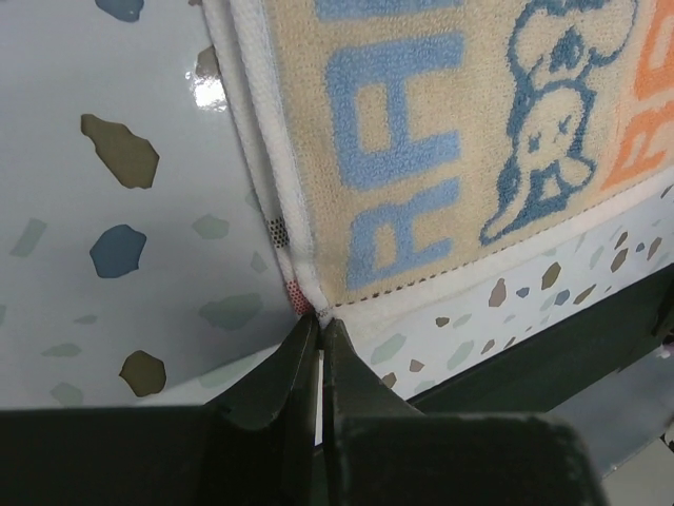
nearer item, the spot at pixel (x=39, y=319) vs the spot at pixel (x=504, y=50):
spot at pixel (x=39, y=319)
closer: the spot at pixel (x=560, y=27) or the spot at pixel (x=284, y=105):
spot at pixel (x=284, y=105)
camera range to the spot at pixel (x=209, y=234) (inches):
4
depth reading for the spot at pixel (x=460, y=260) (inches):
7
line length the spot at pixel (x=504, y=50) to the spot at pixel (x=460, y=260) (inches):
3
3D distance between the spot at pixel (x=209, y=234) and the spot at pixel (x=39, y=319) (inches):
2
